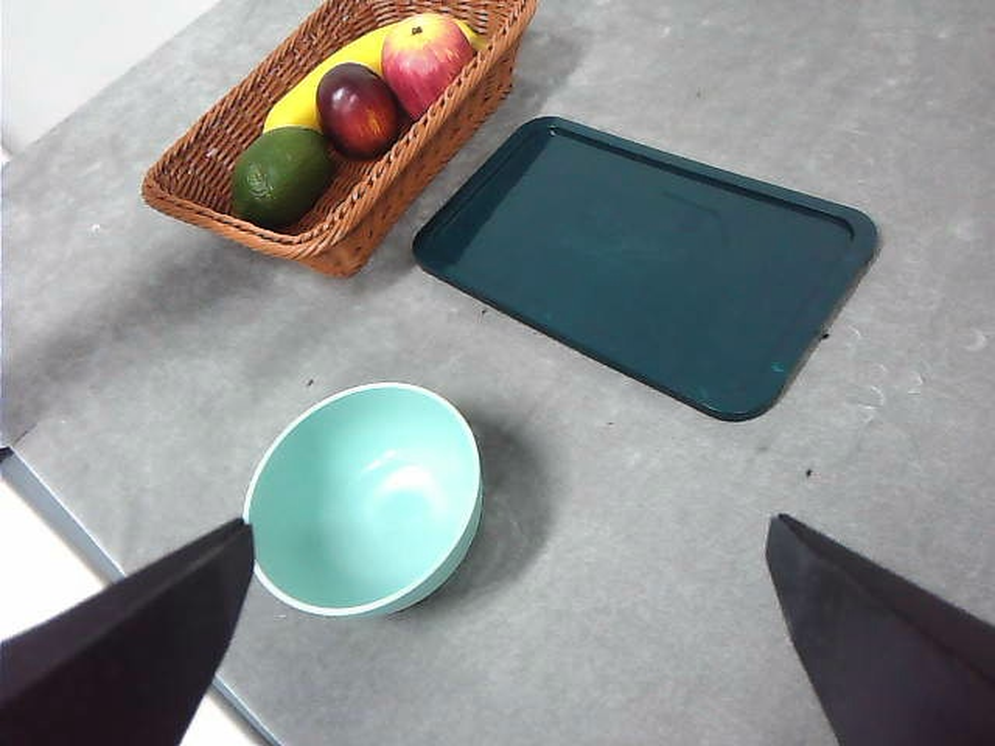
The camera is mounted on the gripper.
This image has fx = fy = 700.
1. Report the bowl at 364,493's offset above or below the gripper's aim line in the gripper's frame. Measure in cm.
Down: 13.5 centimetres
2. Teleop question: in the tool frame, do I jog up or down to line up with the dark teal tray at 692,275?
Down
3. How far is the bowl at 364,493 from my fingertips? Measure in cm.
28.7 centimetres
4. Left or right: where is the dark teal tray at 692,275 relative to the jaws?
Right
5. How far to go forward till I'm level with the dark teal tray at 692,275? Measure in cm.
31.8 centimetres
